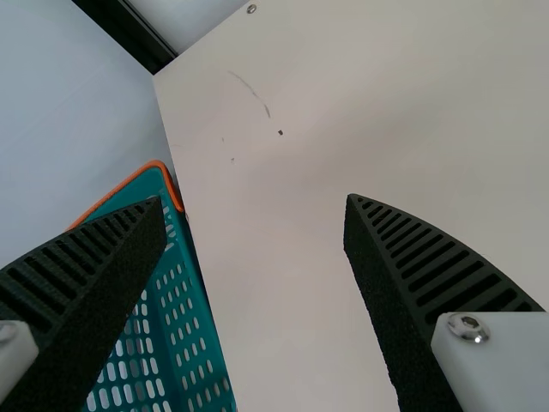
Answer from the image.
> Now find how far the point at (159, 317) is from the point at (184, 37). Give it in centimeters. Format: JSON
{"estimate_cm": 39.4}
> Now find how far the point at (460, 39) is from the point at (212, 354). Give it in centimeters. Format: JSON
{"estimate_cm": 38.3}
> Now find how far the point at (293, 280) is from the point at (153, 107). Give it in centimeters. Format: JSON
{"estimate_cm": 44.0}
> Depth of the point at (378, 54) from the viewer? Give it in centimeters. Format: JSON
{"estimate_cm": 31.9}
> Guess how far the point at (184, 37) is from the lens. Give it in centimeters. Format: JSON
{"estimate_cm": 49.4}
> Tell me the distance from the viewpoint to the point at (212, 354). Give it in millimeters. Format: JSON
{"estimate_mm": 351}
